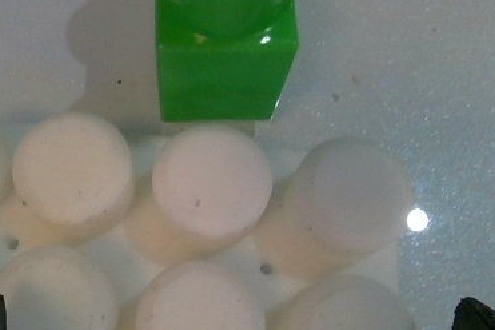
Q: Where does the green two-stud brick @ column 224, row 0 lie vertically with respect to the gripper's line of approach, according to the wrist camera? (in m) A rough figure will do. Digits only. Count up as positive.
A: +0.05
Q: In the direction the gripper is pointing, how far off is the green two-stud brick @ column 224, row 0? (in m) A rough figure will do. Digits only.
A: 0.04
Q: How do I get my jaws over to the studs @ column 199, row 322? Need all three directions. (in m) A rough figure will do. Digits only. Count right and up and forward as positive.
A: (+0.00, -0.01, +0.01)
